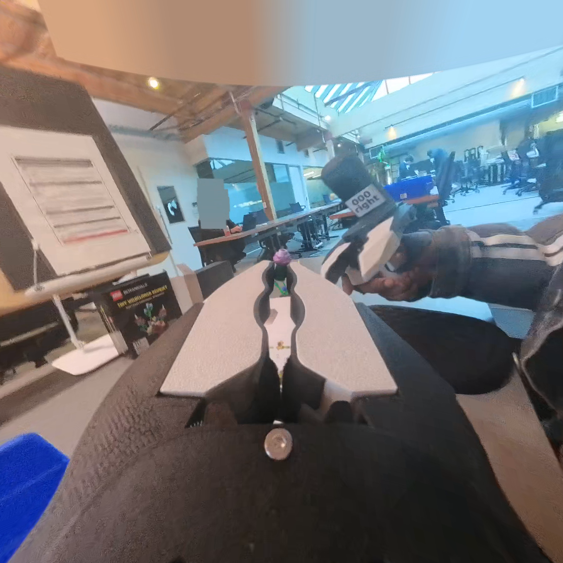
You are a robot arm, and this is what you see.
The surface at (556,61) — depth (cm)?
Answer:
Approximately 411.8 cm.
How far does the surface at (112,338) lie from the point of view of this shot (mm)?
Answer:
Approximately 435 mm.
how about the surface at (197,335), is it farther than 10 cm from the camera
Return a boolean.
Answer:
False
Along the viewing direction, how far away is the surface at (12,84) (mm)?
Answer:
Approximately 455 mm.
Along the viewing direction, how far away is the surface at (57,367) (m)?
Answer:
Approximately 0.461 m.
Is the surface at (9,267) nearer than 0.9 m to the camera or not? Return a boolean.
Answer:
True
